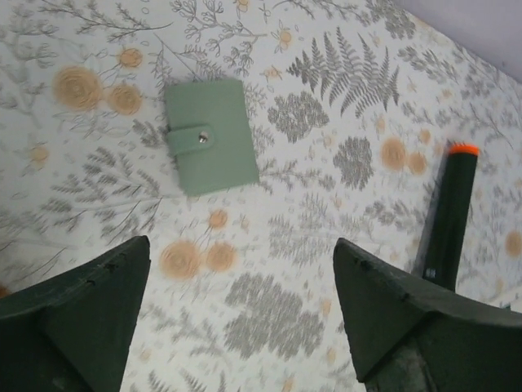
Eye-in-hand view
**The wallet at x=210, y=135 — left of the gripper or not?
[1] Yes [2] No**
1

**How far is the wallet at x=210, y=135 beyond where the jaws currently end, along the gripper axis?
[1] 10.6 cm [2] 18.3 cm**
2

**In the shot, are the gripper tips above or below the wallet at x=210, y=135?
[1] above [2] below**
2

